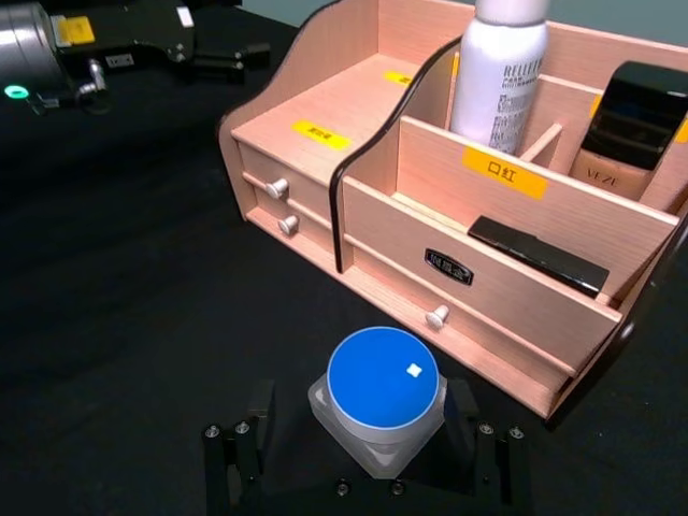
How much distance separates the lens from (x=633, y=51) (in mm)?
256

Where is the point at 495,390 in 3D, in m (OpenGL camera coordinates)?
(0.092, -0.079, -0.251)

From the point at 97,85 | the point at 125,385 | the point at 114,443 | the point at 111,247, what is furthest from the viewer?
the point at 111,247

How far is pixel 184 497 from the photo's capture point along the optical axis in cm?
22.4

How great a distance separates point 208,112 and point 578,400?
1.554 feet

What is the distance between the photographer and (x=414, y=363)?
0.21 metres

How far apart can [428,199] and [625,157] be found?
11.5cm

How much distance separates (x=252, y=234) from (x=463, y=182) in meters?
0.18

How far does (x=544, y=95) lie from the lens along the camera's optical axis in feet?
0.84

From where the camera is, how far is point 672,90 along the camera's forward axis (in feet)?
0.63

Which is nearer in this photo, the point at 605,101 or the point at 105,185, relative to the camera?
the point at 605,101

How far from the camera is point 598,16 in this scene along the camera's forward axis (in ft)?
1.28

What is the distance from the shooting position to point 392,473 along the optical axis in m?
0.20

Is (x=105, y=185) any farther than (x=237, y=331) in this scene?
Yes

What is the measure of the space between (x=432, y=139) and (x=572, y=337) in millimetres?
136

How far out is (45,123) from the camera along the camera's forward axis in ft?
1.66

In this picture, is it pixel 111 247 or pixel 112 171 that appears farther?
pixel 112 171

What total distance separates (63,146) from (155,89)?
14.5 centimetres

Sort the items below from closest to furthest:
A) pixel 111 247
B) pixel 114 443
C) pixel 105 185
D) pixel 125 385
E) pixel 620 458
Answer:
pixel 620 458 → pixel 114 443 → pixel 125 385 → pixel 111 247 → pixel 105 185

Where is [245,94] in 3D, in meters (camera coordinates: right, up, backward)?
(-0.120, 0.207, -0.530)

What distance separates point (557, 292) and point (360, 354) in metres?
0.10

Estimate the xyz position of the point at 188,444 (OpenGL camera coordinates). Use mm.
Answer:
(-88, -107, -242)

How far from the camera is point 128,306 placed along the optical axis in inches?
12.19
